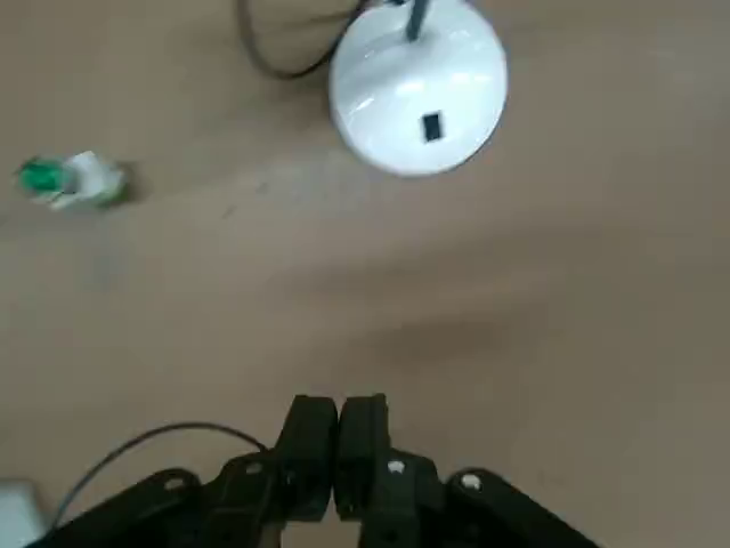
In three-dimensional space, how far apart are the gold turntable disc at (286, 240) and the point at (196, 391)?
I don't see any gold turntable disc in this image.

